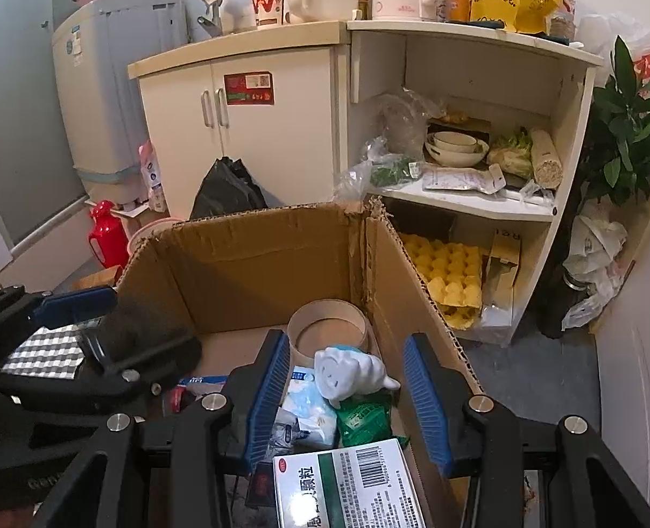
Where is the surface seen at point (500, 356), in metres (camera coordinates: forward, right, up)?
(0.849, 0.507, -0.276)

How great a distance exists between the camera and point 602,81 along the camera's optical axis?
0.438 meters

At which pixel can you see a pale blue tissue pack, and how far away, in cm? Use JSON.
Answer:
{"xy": [306, 411], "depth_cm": 26.1}

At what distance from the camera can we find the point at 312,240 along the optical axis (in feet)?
1.035

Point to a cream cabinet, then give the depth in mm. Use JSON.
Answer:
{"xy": [261, 129], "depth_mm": 729}

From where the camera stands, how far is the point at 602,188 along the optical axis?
55.2 centimetres

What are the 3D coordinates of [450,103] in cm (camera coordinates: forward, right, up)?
(84.7, 36.4, 47.3)

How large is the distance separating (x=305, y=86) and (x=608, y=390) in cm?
109.3

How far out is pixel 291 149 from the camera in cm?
72.7

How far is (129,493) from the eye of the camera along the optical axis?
50 millimetres

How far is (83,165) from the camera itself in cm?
105.5

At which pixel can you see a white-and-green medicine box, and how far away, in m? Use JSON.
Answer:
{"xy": [353, 506], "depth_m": 0.148}

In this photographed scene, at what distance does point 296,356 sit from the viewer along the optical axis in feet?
1.067

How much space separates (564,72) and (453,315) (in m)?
0.723

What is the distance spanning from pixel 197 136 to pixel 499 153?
800 mm

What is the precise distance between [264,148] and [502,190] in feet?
1.831

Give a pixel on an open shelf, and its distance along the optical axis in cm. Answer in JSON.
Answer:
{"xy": [455, 201], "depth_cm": 65.1}

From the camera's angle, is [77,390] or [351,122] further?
[351,122]

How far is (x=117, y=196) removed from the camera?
1048mm

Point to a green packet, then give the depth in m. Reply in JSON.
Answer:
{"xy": [366, 417], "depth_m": 0.251}

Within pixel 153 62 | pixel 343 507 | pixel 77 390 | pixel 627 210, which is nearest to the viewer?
pixel 77 390

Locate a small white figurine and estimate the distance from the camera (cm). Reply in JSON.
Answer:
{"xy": [347, 368], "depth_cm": 24.9}

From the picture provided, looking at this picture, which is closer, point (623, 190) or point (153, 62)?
point (623, 190)
